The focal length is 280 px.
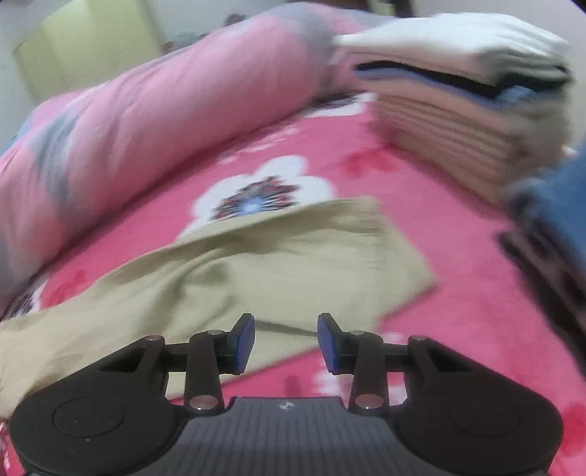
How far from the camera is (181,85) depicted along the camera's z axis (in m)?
0.44

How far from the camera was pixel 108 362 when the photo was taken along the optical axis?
6.4 cm

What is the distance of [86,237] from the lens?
0.51 metres

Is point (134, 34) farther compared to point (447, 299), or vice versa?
point (134, 34)

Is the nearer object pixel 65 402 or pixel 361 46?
pixel 65 402

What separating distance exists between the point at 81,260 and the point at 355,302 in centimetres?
53.7

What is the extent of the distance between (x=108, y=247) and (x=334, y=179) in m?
0.42

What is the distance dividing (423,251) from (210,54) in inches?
19.94

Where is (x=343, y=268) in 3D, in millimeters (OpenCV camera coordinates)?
(46, 28, 257)

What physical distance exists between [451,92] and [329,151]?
0.793 ft

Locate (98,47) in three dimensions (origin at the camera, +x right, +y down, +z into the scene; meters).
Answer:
(-1.284, -1.305, 1.227)

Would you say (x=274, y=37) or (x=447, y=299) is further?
(x=274, y=37)

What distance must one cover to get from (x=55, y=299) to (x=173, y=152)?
1.240ft

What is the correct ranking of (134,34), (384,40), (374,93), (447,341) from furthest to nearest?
1. (134,34)
2. (374,93)
3. (384,40)
4. (447,341)

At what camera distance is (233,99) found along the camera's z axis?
48.7cm

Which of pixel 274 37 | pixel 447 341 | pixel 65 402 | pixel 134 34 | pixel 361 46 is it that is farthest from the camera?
pixel 134 34

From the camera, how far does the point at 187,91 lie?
17.34 inches

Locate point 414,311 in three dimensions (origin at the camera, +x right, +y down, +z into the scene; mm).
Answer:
(102, 61, 217)

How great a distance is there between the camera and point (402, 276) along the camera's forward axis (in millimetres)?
238

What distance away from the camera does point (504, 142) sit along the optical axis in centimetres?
22.3

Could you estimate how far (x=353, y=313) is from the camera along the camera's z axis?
22.3cm

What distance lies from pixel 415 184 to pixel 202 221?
12.20 inches

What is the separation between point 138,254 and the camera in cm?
40.7
